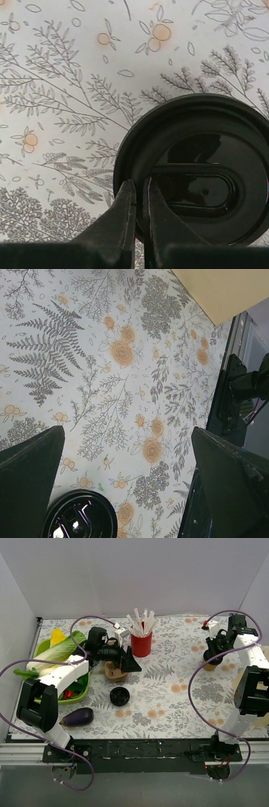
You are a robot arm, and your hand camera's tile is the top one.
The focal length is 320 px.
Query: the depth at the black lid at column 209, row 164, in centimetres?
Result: about 15.2cm
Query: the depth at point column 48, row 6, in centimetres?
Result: about 23.1cm
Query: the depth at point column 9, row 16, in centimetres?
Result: about 23.4cm
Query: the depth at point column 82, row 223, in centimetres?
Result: about 27.3cm
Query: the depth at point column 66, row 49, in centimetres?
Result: about 23.8cm
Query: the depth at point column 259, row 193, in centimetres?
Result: about 15.4cm
